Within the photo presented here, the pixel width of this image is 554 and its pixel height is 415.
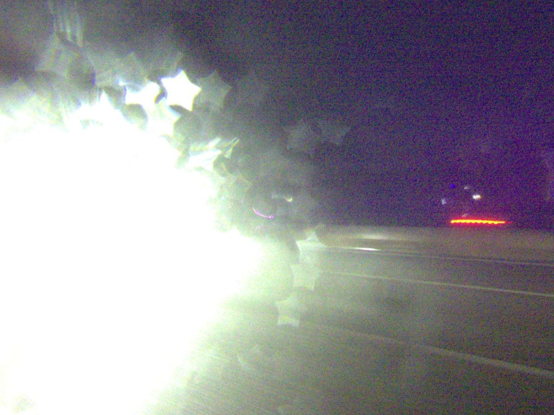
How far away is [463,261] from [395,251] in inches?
93.1

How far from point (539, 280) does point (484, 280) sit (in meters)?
1.03

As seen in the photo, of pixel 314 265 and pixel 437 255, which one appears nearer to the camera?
pixel 314 265

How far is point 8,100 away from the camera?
25119mm

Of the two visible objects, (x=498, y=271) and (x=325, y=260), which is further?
(x=325, y=260)

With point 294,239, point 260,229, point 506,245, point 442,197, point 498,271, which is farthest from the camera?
point 442,197

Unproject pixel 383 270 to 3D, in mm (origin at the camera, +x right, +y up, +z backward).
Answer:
(2445, -1390, -10769)

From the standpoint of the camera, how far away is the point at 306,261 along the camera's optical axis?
13.0 metres

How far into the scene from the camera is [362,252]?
49.5 feet

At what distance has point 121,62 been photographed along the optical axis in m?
1.61

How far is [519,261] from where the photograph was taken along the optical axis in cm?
1190

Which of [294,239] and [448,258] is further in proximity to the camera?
[294,239]

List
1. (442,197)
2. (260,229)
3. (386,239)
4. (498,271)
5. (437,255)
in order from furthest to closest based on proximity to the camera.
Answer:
(442,197), (260,229), (386,239), (437,255), (498,271)

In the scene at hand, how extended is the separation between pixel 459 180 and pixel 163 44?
4369cm

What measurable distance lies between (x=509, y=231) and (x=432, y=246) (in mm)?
2333

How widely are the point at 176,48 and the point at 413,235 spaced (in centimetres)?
1382

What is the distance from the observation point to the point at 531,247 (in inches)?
470

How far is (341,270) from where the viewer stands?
11.0 meters

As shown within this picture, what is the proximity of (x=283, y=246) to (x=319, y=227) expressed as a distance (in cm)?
165

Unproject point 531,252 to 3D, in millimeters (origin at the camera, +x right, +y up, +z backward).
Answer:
(6610, -1155, -11896)

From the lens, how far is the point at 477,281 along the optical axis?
8.93m

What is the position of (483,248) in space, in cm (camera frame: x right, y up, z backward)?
(572, -113, -1281)

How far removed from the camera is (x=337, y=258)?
1347cm
